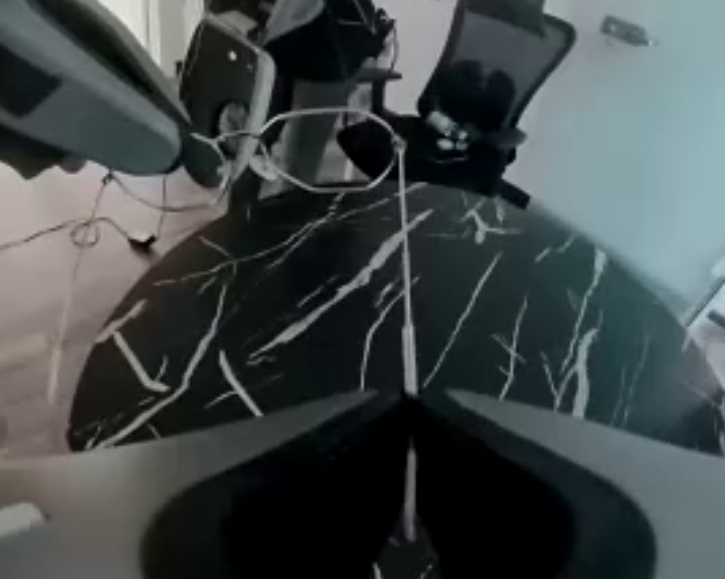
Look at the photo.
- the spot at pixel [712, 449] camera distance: 0.39 metres.
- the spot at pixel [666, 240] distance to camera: 1.45 metres.
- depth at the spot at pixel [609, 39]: 1.22 metres.
